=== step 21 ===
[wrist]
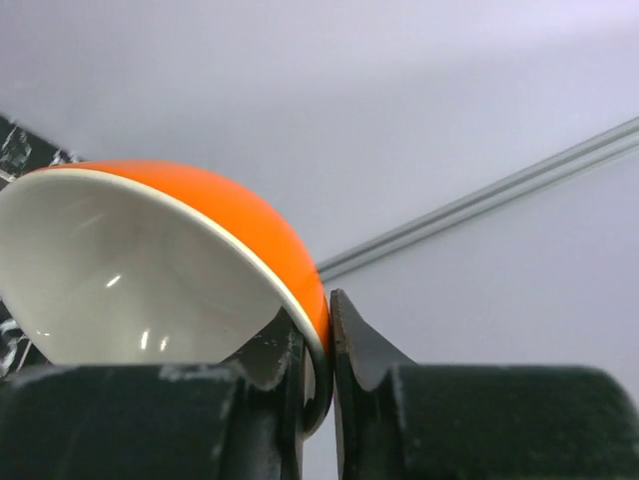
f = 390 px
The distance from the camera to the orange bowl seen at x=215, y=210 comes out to 9.6 cm.
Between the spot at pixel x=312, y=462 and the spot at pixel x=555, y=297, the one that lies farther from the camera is the spot at pixel x=312, y=462.
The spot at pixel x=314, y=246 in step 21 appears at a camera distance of 67.1 cm.
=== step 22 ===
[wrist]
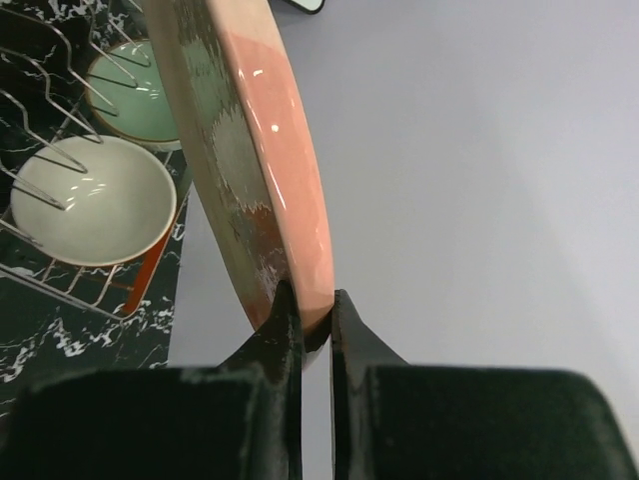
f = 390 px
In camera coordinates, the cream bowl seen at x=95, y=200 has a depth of 35.2 cm.
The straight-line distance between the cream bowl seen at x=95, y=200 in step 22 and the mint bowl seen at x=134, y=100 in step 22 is 11.5 cm.
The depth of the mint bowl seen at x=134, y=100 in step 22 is 39.4 cm.
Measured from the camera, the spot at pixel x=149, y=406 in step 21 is 3.2 cm away.
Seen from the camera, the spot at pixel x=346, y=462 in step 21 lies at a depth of 7.0 cm.
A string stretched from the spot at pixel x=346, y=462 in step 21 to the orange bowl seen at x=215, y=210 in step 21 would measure 6.2 cm.
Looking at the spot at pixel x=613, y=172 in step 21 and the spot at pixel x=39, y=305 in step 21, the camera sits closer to the spot at pixel x=39, y=305 in step 21.
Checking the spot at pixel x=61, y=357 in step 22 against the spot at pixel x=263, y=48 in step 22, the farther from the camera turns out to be the spot at pixel x=61, y=357 in step 22.
